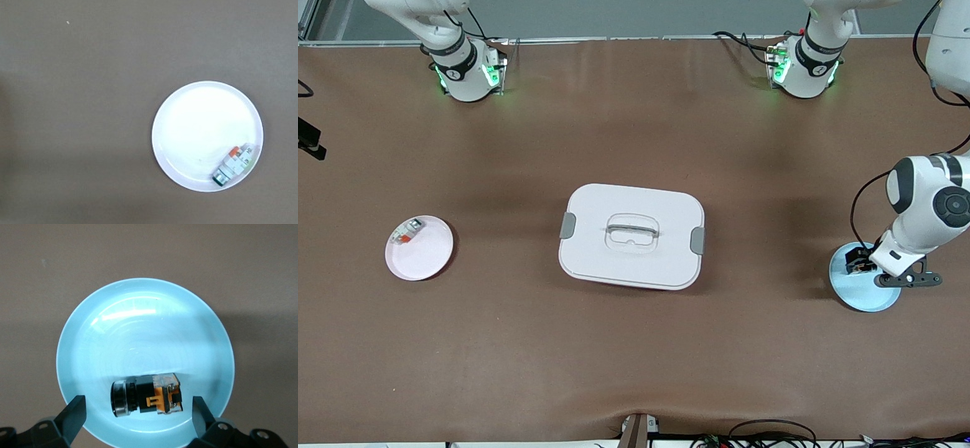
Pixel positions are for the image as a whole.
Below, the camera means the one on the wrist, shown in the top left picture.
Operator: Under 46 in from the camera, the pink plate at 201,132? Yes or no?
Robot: yes
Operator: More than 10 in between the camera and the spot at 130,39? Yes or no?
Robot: yes
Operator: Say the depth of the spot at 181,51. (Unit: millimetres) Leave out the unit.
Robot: 606
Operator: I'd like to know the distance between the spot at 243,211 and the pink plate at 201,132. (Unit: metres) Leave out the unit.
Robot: 0.159
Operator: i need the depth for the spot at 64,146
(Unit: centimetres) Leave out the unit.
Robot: 63.3
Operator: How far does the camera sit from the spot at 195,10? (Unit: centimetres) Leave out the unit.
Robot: 60.2
